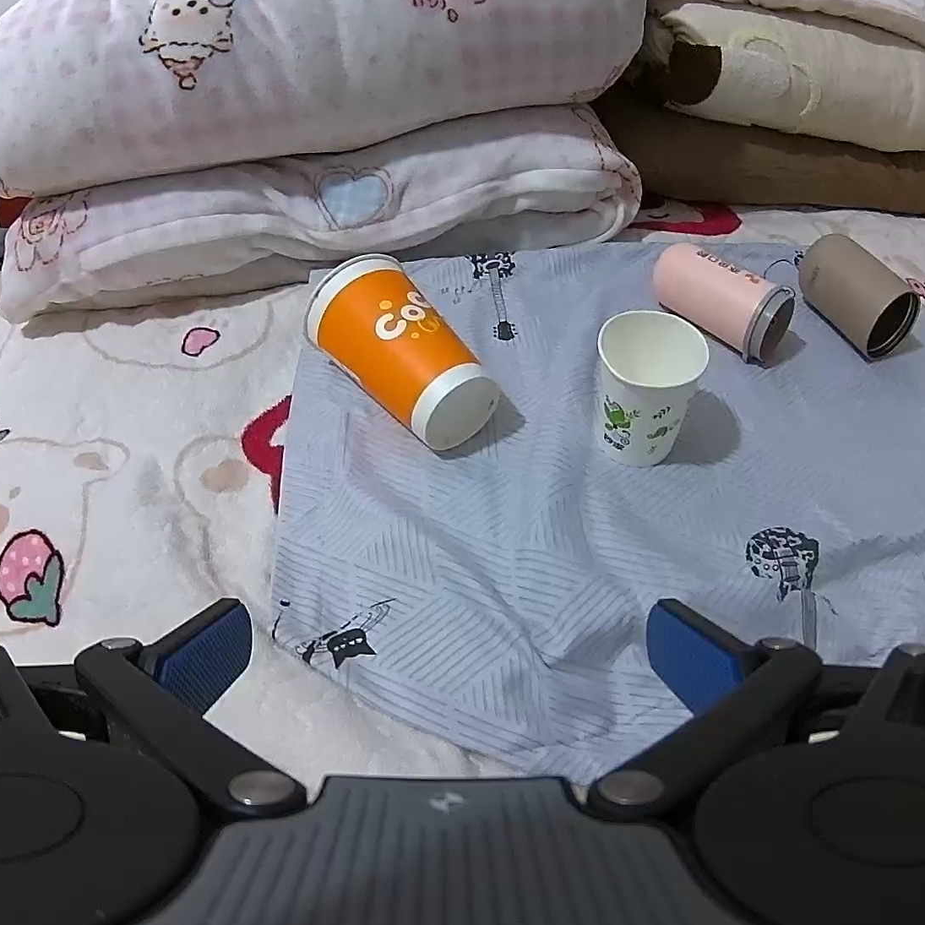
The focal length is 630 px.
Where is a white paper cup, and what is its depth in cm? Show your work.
Location: (652, 357)
Opposite edges: (649, 465), (654, 311)
Apparent size = √((654 - 649)² + (465 - 311)²) = 154 px
True size ≈ 9.7 cm
Depth = focal length × true size / apparent size = 630 × 9.7 / 154 = 39.7 cm
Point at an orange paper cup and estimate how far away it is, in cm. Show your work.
Location: (371, 319)
Opposite edges: (364, 390), (439, 315)
Apparent size = √((439 - 364)² + (390 - 315)²) = 106 px
True size ≈ 6.8 cm
Depth = focal length × true size / apparent size = 630 × 6.8 / 106 = 40.4 cm
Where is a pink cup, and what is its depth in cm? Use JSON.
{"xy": [741, 308], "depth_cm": 42.4}
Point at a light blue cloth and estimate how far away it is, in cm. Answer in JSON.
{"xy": [478, 590], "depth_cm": 33.3}
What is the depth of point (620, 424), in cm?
36.6
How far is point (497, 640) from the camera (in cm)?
31.6
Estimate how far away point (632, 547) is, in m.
0.344
